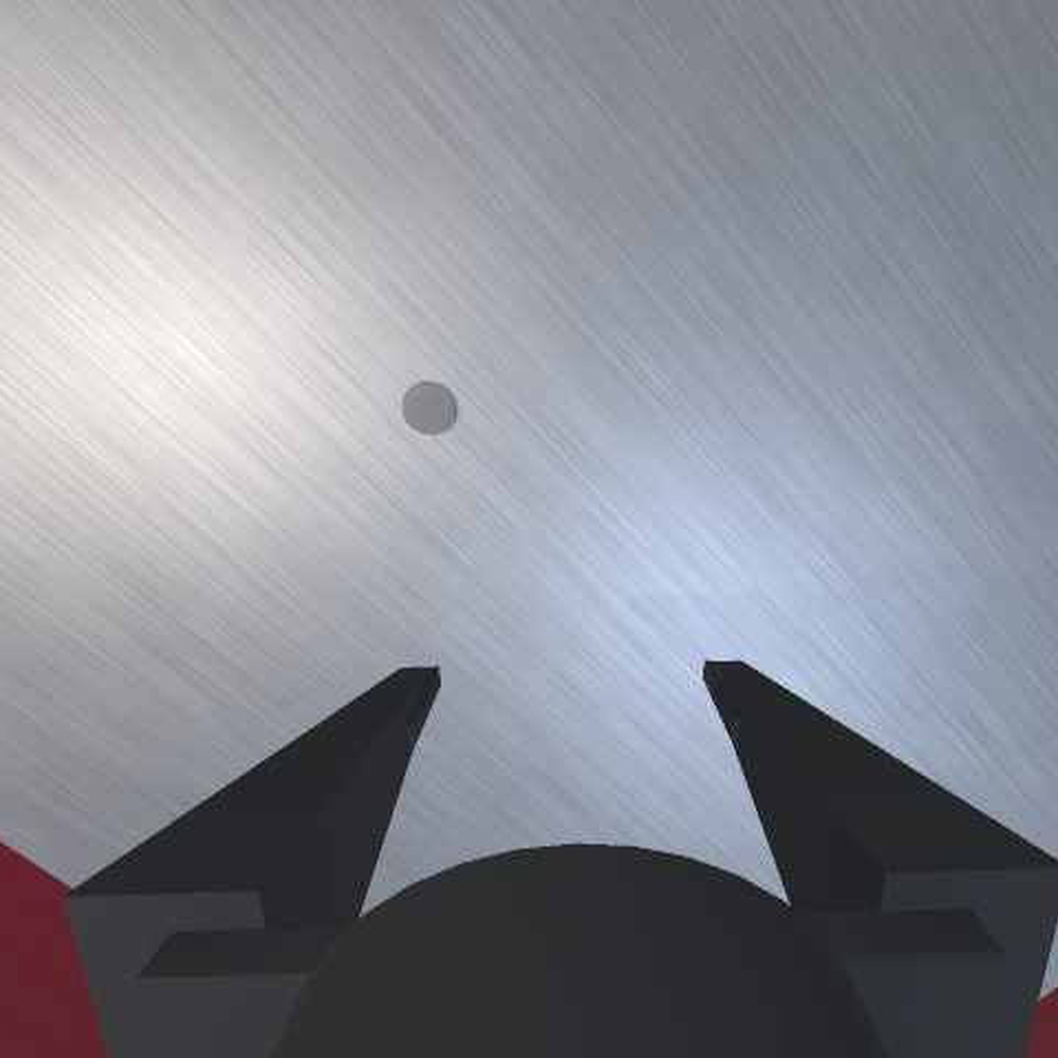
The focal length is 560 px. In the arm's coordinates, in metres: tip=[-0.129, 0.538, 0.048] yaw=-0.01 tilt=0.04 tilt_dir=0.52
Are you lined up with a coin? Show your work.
Coin: pixel (428, 408)
Where the gripper would land: (563, 566)
Offset right in the picture ≈ -0.051 m
Offset up in the picture ≈ 0.065 m
Picture right, in the arm's axes = (cos(yaw), sin(yaw)) = (cos(-0.01), sin(-0.01)) = (1.000, -0.010)
Picture up, in the arm's axes = (-sin(yaw), cos(yaw)) = (0.010, 1.000)
Move = offset right × picture right + offset up × picture up = -0.051 × (1.000, -0.010) + 0.065 × (0.010, 1.000) = (-0.050, 0.066) m
New position = tip + move = (-0.129, 0.538) + (-0.050, 0.066) = (-0.179, 0.604) m
Length of the move = √((-0.050)² + 0.066²) = 0.083 m
Lined up (within 0.02 m)? 0.083 ≥ 0.02, so no
